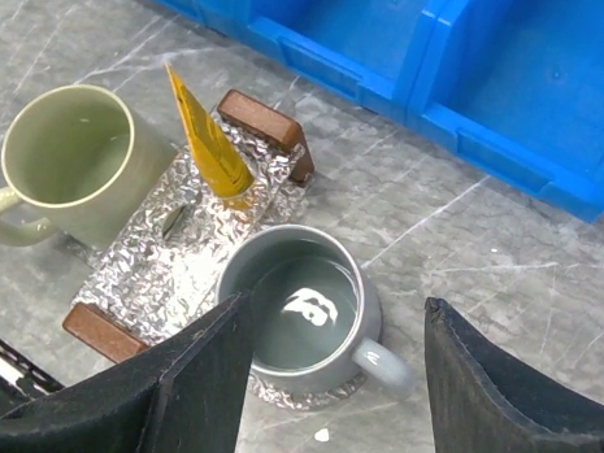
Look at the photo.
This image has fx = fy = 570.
What is the distance that the fingertips are from the yellow-orange toothpaste @ 209,140? In inches, please. Say it as you would aloud.
eight inches
How far off are the gripper fingertips from the green mug @ 72,153? In inches, please. Say it as you would aloud.
fourteen inches
Depth estimate for the glittery tray @ 173,238, please. In inches, please. Say it as you would aloud.
fifteen inches
How far is it from the fingertips to the grey mug @ 305,309? In inches, please. Say it as you would aloud.
eleven inches
The glittery tray @ 173,238 sideways from the fingers: how far? In inches, please. Say it as you would aloud.
five inches left
